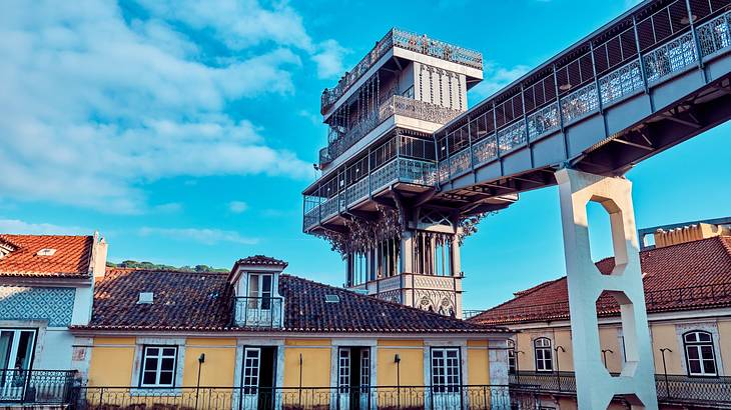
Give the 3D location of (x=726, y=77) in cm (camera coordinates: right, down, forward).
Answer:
(997, -352, 1542)

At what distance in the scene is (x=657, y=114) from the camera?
57.3ft

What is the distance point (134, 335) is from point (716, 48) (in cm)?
1857

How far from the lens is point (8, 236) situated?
62.3 feet

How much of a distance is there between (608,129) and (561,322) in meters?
11.9

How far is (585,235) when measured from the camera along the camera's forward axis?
19.4 meters

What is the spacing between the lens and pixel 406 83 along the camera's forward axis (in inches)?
1220

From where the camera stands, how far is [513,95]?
23656 millimetres

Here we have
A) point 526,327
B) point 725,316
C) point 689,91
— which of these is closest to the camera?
point 689,91

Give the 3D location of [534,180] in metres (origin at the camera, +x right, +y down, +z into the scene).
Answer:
(7.43, -1.08, 24.59)

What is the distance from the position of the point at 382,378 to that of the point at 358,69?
71.3 feet

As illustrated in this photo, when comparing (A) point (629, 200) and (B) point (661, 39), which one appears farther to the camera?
(A) point (629, 200)

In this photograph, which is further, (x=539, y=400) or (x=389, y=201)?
(x=389, y=201)

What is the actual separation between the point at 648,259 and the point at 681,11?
48.1 feet

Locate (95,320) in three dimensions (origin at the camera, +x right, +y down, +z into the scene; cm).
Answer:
(-808, 346, 1672)

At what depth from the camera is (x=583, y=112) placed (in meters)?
19.9

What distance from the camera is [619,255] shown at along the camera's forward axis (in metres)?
20.8

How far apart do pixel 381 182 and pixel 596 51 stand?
12607 mm

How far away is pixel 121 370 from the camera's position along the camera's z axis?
16422 mm

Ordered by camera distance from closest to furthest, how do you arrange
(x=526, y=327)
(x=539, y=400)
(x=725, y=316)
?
1. (x=725, y=316)
2. (x=539, y=400)
3. (x=526, y=327)

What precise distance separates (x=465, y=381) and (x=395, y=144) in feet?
44.5

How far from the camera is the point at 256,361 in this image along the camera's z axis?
17.4 m

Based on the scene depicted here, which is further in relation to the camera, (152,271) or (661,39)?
(152,271)
